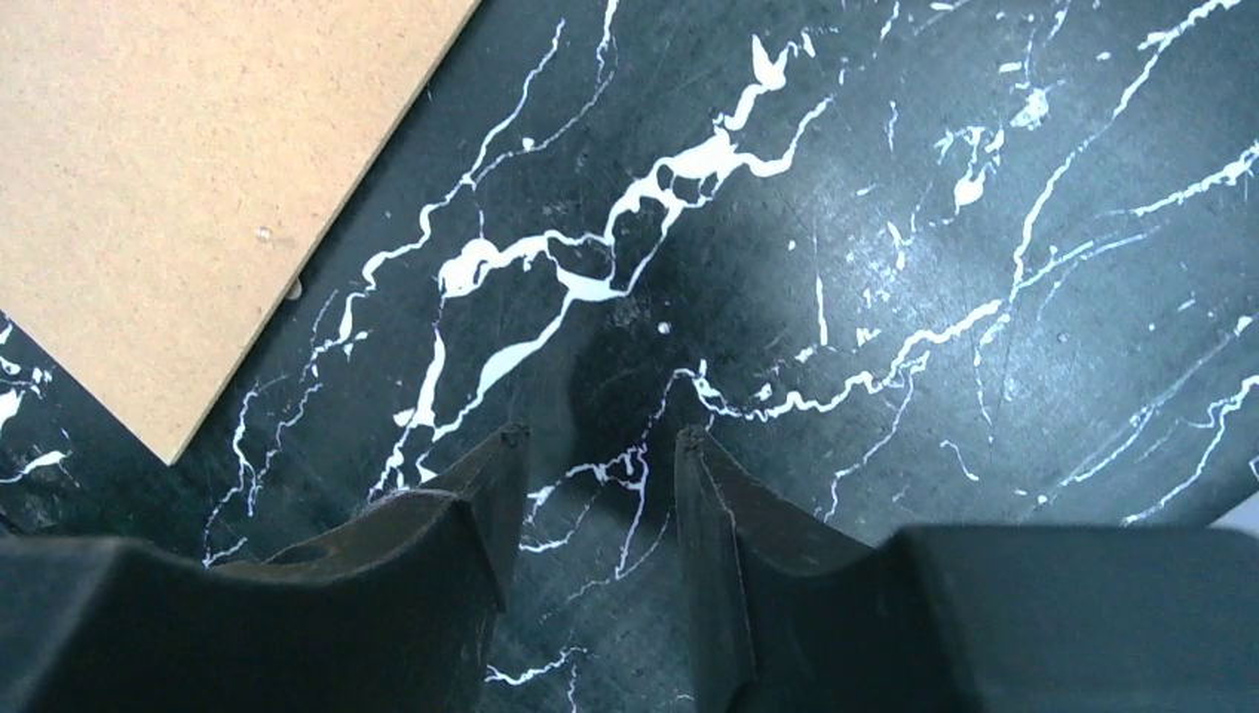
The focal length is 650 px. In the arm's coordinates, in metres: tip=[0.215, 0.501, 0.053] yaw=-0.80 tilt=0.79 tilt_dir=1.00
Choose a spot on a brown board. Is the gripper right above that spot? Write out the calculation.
Brown board: pixel (198, 115)
Going straight down, the gripper lands at: (625, 414)
Gap right in the image ≈ -0.127 m
Gap up in the image ≈ 0.087 m
Image right, in the arm's axes = (cos(yaw), sin(yaw)) = (cos(-0.80), sin(-0.80)) = (0.697, -0.717)
Image up, in the arm's axes = (-sin(yaw), cos(yaw)) = (0.717, 0.697)
Move = gap right × image right + gap up × image up = -0.127 × (0.697, -0.717) + 0.087 × (0.717, 0.697) = (-0.026, 0.152) m
Goal = tip + move = (0.215, 0.501) + (-0.026, 0.152) = (0.189, 0.653) m
Distance to move = √((-0.026)² + 0.152²) = 0.154 m
Lined up (within 0.02 m)? 0.154 ≥ 0.02, so no
